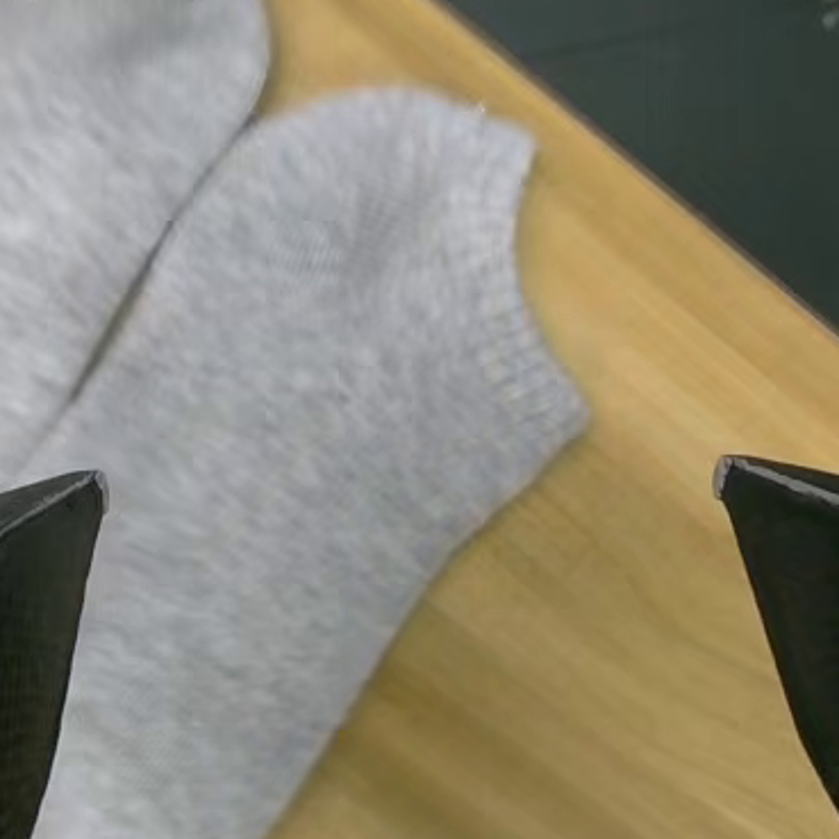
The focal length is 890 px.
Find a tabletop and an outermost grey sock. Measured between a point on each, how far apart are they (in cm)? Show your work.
Tabletop: at (680, 765), depth ≈ 19.4 cm
Outermost grey sock: at (292, 514), depth ≈ 17.8 cm
Gap in the image plane ≈ 10.3 cm
Depth gap = 19.4 - 17.8 = 1.6 cm
Distance = √(gap in the image plane² + depth gap²) = √(10.3² + 1.6²) = 10.4 cm
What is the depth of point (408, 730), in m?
0.185
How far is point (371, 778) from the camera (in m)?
0.183
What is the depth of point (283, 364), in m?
0.177
